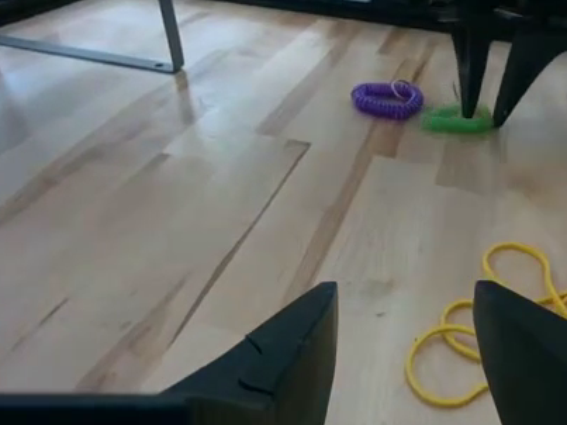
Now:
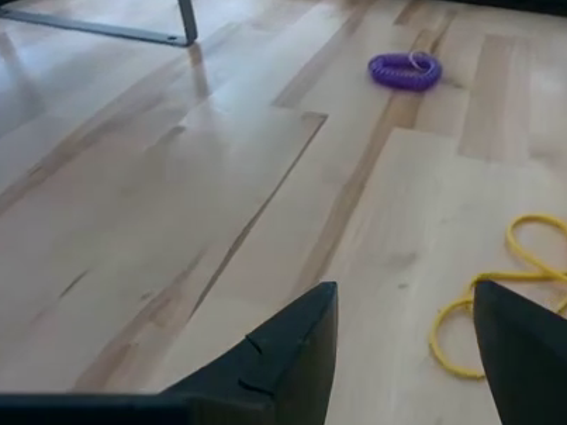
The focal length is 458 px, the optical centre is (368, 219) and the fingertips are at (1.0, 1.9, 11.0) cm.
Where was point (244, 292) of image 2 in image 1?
[224, 319]
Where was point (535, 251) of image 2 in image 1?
[509, 279]
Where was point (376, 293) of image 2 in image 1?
[354, 321]
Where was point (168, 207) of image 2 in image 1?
[150, 234]
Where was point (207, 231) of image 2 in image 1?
[189, 258]
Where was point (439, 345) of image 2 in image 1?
[415, 374]
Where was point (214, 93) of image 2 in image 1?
[200, 120]
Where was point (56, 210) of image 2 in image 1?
[38, 237]
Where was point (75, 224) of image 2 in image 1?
[56, 251]
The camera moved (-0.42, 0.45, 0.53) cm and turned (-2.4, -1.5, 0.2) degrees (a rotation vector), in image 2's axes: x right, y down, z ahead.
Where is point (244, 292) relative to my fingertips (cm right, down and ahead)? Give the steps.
Same point in image 1: (224, 319)
Lens distortion: small
Without the rotation = (224, 319) rotated by (2.4, 1.5, -0.2) degrees = (238, 299)
Parallax in y = 299 − 292 = 7 px, too small to triangulate
Depth ≈ 19.4 cm
Right of the camera = (x − centre x) × depth / focal length = (244 − 368) × 19.4 / 458 = -5.3 cm
Down from the camera = (y − centre y) × depth / focal length = (292 − 219) × 19.4 / 458 = 3.1 cm
Offset = (right, down, depth) − fingertips = (-5.3, 3.1, 19.4) − (1.0, 1.9, 11.0) = (-6.3, 1.2, 8.4) cm
Between the fingers? no
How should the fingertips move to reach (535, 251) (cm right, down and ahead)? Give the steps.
Same point in image 1: (509, 279)
Lens distortion: small
Without the rotation = (509, 279) rotated by (2.4, 1.5, -0.2) degrees = (522, 259)
Parallax in x = 522 − 535 = -13 px
Pixels from centre = 522 − 368 = 154 px
Depth = (focal length × move right − pixels from centre × move ahead) / parallax = (458 × (-0.42) − 154 × 0.53) / (-13) = (-192.36 − 81.62) / (-13) = -273.98 / (-13) = 21.1 cm
Right of the camera = (x − centre x) × depth / focal length = (535 − 368) × 21.1 / 458 = 7.7 cm
Down from the camera = (y − centre y) × depth / focal length = (251 − 219) × 21.1 / 458 = 1.5 cm
Offset = (right, down, depth) − fingertips = (7.7, 1.5, 21.1) − (1.0, 1.9, 11.0) = (6.7, -0.4, 10.1) cm
Between the fingers? no
